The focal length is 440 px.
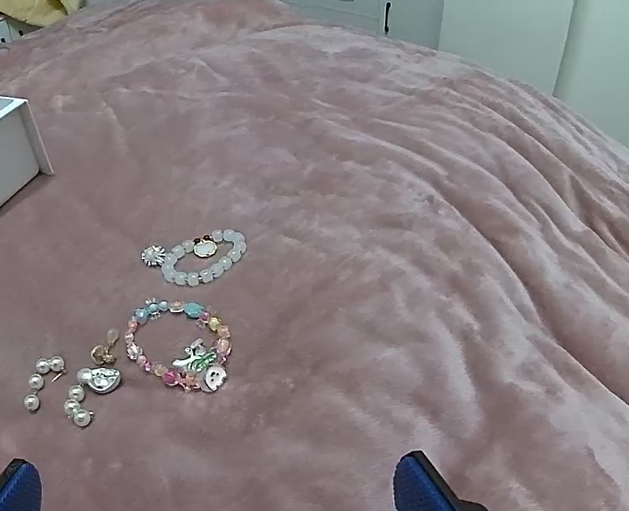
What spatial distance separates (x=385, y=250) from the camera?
1.165 feet

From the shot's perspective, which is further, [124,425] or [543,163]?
[543,163]

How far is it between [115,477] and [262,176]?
1.020 ft

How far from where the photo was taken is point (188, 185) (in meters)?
0.41

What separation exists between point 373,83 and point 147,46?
38.9 cm

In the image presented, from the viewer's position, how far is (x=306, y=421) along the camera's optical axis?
243mm

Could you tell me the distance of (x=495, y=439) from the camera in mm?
232

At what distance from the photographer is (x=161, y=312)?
30.7 centimetres

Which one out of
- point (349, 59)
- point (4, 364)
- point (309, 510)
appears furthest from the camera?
point (349, 59)

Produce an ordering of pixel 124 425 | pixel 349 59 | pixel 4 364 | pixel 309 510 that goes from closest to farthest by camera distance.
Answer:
1. pixel 309 510
2. pixel 124 425
3. pixel 4 364
4. pixel 349 59

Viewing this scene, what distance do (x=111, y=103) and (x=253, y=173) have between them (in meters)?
0.26

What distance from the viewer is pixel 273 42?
73.0cm

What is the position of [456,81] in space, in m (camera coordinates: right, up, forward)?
(0.243, 0.291, 0.654)

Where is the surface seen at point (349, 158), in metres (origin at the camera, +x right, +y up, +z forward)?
(0.040, 0.104, 0.462)

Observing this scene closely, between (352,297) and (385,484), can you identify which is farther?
(352,297)

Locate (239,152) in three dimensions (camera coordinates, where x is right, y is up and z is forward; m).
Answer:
(-0.078, 0.113, 0.459)

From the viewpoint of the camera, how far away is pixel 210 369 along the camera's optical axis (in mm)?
271

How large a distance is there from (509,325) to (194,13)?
80.6cm

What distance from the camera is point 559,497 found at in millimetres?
192

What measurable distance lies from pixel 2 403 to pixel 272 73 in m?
0.57

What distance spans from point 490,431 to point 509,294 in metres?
0.13

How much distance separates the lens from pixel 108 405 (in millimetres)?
252
